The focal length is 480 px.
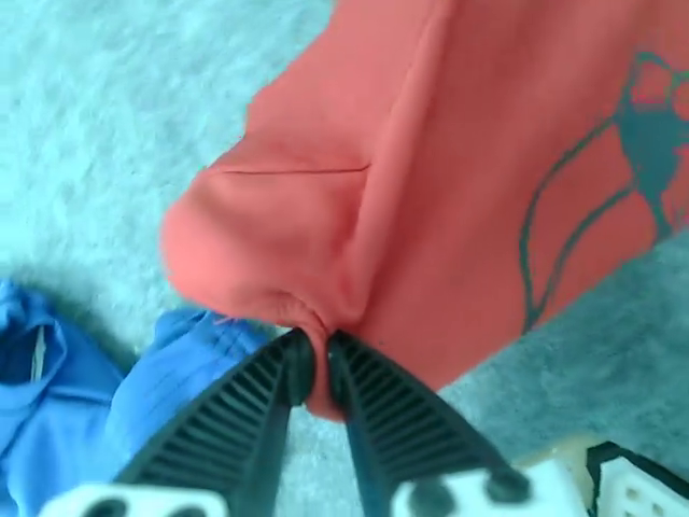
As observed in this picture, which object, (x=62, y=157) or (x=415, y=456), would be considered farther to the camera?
(x=62, y=157)

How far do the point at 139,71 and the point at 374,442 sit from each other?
227 millimetres

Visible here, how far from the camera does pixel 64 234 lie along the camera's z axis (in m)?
0.264

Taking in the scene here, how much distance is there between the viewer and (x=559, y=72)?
0.529 ft

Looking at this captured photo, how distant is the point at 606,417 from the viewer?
0.661ft

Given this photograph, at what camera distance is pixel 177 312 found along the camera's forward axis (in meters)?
0.230

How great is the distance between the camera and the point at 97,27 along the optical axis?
0.815ft

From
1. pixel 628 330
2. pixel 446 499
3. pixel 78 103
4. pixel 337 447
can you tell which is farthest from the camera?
pixel 78 103

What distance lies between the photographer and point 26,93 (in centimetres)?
26.3

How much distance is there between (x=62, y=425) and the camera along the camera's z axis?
230mm

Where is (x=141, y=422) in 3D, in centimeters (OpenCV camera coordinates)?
(-8.2, 6.7, 20.0)

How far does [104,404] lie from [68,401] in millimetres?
16

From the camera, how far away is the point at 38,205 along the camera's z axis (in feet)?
0.875

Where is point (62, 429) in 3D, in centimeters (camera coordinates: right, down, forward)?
(-13.2, 8.0, 23.1)

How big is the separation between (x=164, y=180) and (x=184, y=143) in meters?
0.021

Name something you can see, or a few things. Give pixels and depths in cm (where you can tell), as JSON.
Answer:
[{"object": "crumpled blue shirt", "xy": [65, 421], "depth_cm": 23.0}, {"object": "red cotton shirt", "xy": [451, 194]}]

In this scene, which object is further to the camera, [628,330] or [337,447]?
[337,447]

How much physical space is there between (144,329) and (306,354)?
16.3 cm
